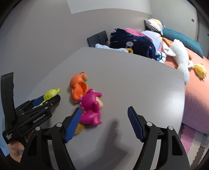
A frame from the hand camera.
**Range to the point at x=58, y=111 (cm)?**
17.3 cm

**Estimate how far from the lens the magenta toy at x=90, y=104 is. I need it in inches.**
5.1 in

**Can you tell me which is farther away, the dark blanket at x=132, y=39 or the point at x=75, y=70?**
The dark blanket at x=132, y=39

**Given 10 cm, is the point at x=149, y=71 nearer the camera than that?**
Nope

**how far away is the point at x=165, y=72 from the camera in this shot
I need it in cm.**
18.1 cm

